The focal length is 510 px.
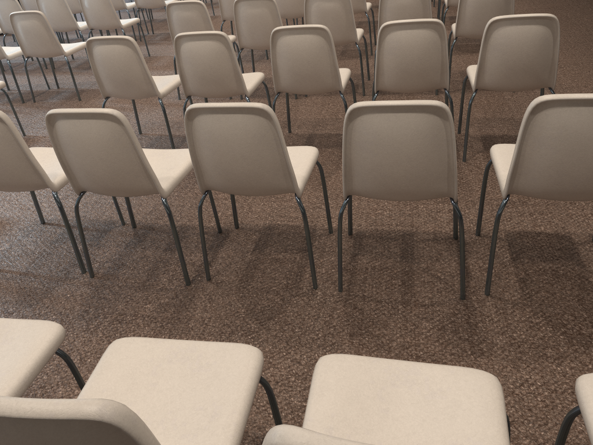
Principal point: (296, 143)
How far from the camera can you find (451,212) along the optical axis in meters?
2.64

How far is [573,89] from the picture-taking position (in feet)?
13.1

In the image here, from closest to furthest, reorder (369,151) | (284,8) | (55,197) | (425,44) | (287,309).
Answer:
(369,151) → (287,309) → (55,197) → (425,44) → (284,8)

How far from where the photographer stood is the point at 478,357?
5.97 feet

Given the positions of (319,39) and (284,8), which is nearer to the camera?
(319,39)

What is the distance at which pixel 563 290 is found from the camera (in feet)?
6.81

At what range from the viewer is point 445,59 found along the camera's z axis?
114 inches

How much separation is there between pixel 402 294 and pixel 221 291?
79 centimetres

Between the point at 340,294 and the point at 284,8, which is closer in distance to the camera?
the point at 340,294

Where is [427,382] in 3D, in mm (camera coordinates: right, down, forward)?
(315, 573, 1220)

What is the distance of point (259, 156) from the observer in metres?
1.93

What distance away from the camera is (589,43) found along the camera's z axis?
5.05 m

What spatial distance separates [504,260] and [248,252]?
1.19 meters

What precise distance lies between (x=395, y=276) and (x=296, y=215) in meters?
0.71

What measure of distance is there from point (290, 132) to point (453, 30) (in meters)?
1.63

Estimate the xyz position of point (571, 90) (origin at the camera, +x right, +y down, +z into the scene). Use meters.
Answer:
(2.16, -0.42, 3.99)

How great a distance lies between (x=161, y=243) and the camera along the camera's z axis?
2.65m

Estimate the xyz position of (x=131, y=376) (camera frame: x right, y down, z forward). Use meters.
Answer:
(-0.43, 0.60, 1.32)

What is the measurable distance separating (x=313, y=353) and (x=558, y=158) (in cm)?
112

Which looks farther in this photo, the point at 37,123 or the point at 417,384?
the point at 37,123

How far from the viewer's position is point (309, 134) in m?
3.71

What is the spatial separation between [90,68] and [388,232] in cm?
479

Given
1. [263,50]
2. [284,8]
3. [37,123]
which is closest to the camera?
[37,123]
